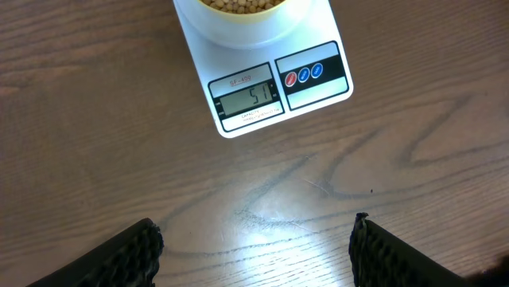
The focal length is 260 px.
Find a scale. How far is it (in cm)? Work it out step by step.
Position in the image: (199, 55)
Endpoints: (197, 71), (336, 24)
Size in the image = √((336 - 197)² + (71 - 24)²) = 147 px
Real size ≈ 15.0 cm
Distance from the camera = focal length · real size / size in the image = 260 · 15.0 / 147 = 26.5 cm
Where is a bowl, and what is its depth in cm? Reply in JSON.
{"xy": [238, 23], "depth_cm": 22.3}
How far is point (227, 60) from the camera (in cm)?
26.3
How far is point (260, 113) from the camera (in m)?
0.27
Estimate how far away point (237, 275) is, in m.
0.29
